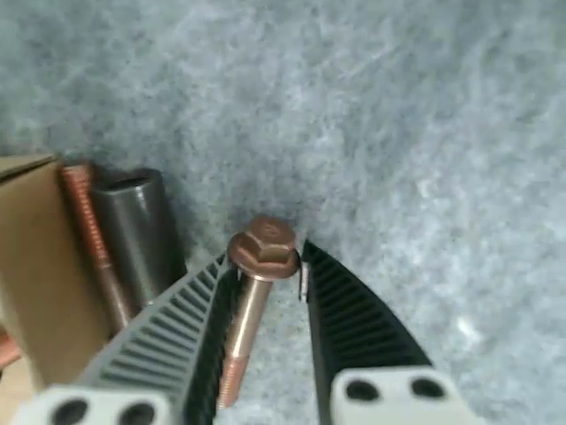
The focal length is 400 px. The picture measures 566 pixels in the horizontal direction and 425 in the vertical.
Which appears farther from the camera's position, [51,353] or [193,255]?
[193,255]

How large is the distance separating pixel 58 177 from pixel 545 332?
0.15 m

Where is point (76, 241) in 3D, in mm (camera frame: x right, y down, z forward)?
(-55, 8, 109)

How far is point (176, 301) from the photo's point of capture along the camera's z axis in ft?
0.32

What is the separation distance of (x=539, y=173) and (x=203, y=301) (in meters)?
0.10

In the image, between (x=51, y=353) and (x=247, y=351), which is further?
(x=247, y=351)

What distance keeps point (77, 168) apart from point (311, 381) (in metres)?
0.10

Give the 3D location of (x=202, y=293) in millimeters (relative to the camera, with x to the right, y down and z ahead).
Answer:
(-20, 20, 102)

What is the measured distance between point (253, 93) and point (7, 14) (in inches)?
2.42

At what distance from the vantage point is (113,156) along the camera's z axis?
0.11m

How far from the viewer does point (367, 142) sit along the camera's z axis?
0.348 ft

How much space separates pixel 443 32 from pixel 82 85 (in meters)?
0.09

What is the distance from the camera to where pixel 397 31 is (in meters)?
0.10

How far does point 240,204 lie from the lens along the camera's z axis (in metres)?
0.12

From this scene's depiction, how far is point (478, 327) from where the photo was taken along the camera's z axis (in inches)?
5.12

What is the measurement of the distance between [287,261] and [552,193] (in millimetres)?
75

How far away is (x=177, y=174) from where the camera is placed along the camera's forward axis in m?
0.11

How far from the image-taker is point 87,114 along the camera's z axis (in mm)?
105

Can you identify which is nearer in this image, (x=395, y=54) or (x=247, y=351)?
(x=395, y=54)

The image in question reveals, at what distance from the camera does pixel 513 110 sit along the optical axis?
101mm

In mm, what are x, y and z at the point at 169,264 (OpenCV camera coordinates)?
(-30, 14, 109)
